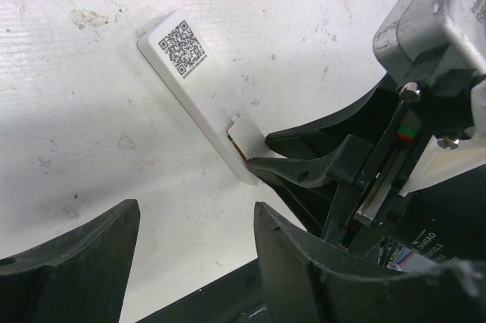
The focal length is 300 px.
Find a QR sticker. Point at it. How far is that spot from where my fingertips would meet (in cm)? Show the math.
Where the fingertips would meet: at (195, 205), depth ≈ 14.9 cm
QR sticker: at (180, 45), depth ≈ 19.8 cm
Ahead = object depth - fingertip depth = 19.8 - 14.9 = 4.9 cm
Right of the fingertips ≈ -1.2 cm
Down from the fingertips ≈ -10.0 cm
Straight-line distance = sqrt(ahead^2 + right^2 + down^2) = sqrt(4.9^2 + (-1.2)^2 + (-10.0)^2) = 11.2 cm
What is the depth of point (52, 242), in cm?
9.0
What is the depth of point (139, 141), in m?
0.22
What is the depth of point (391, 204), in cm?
12.6
